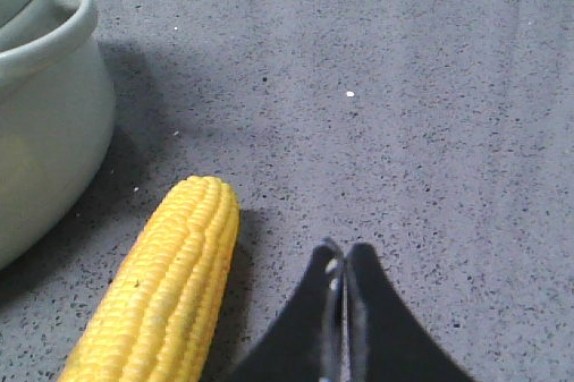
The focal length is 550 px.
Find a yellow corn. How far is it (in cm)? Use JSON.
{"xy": [135, 365], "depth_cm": 19.7}
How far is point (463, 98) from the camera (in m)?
0.381
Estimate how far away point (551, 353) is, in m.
0.240
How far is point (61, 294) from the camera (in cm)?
27.8
